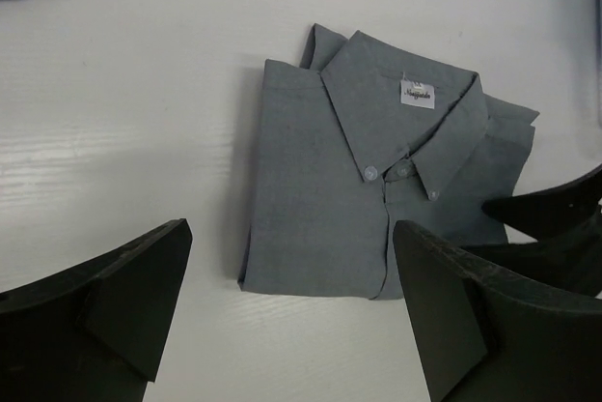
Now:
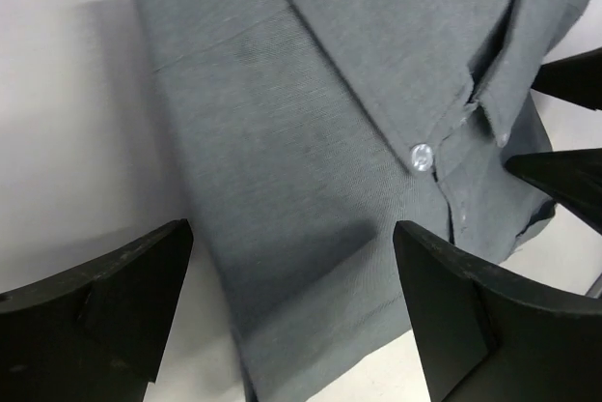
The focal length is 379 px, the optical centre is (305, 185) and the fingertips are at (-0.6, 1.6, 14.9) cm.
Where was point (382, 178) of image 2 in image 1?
[347, 174]
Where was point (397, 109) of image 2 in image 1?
[363, 145]
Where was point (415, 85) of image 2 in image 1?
[374, 137]
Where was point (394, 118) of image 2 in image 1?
[360, 148]
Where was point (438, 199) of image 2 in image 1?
[382, 212]
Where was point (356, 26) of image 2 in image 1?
[350, 101]
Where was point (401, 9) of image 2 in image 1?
[372, 100]
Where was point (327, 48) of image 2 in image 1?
[334, 106]
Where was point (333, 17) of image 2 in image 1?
[340, 95]
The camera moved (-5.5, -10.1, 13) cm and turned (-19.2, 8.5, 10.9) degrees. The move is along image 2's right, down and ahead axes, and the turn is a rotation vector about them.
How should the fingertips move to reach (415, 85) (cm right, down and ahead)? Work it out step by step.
In image 1: (374, 137)
Lens distortion: small
Without the rotation = (374, 137) rotated by (19.2, -8.5, -10.9) degrees = (297, -9)
Shift in x = 297 - 415 = -118 px
Pixels from centre = 297 - 305 = -8 px
Depth = (focal length * move right - pixels from centre * move ahead) / shift = (379 * (-5.5) - (-8) * 13) / (-118) = (-2084.5 - (-104)) / (-118) = -1980.5 / (-118) = 16.8 cm
Right of the camera = (x - centre x) * depth / focal length = (415 - 305) * 16.8 / 379 = 4.9 cm
Down from the camera = (y - centre y) * depth / focal length = (85 - 185) * 16.8 / 379 = -4.4 cm
From the fingertips = (right, down, depth) - fingertips = (4.9, -4.4, 16.8) - (-0.6, 1.6, 14.9) = (5.5, -6.0, 1.9) cm
Between the fingers? no
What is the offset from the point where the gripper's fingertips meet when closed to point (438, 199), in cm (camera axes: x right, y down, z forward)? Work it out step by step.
In image 1: (382, 212)
Lens distortion: small
Without the rotation = (382, 212) rotated by (19.2, -8.5, -10.9) degrees = (318, 74)
Shift in y = 74 - 199 = -125 px
Pixels from centre = 74 - 185 = -111 px
Depth = (focal length * move down - pixels from centre * move ahead) / shift = (379 * (-10.1) - (-111) * 13) / (-125) = (-3827.9 - (-1443)) / (-125) = -2384.9 / (-125) = 19.1 cm
Right of the camera = (x - centre x) * depth / focal length = (438 - 305) * 19.1 / 379 = 6.7 cm
Down from the camera = (y - centre y) * depth / focal length = (199 - 185) * 19.1 / 379 = 0.7 cm
From the fingertips = (right, down, depth) - fingertips = (6.7, 0.7, 19.1) - (-0.6, 1.6, 14.9) = (7.3, -0.9, 4.2) cm
Between the fingers? no
